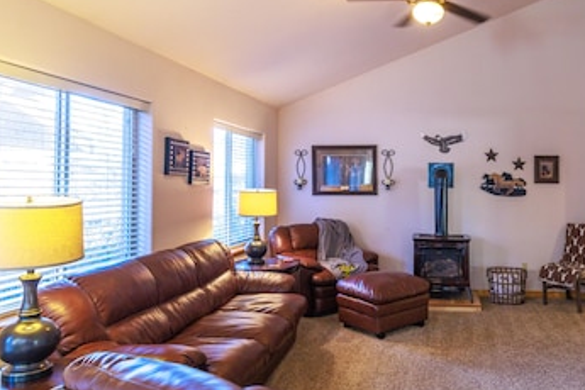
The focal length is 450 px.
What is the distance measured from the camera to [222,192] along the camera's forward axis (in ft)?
18.2

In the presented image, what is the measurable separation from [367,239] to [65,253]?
194 inches

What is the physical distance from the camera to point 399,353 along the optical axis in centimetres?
374

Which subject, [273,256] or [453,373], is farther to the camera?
[273,256]

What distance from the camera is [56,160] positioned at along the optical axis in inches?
128

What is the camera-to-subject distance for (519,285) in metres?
5.32

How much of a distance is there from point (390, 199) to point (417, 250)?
3.07ft

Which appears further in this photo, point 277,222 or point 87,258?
point 277,222

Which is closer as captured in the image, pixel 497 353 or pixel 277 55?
pixel 497 353

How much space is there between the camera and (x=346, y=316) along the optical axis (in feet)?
14.7

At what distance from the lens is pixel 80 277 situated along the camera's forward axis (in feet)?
9.00

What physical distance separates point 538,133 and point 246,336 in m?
4.98

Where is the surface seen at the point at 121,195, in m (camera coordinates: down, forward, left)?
(0.03, 3.87, 1.32)

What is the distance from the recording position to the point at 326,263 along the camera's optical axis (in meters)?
5.64

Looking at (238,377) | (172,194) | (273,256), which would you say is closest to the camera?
(238,377)

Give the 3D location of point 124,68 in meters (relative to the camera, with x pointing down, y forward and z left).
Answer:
(-0.90, 3.70, 1.19)

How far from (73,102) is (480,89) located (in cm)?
496

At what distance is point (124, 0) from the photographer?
3.20 metres

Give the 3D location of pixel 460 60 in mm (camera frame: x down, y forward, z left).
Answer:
(-1850, 6223, -2353)

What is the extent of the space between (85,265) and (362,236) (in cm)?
390

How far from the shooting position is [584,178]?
5.56 meters

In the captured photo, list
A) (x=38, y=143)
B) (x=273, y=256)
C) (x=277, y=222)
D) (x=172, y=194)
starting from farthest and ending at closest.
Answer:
(x=277, y=222), (x=273, y=256), (x=172, y=194), (x=38, y=143)

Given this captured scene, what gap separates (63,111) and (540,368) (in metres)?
3.94
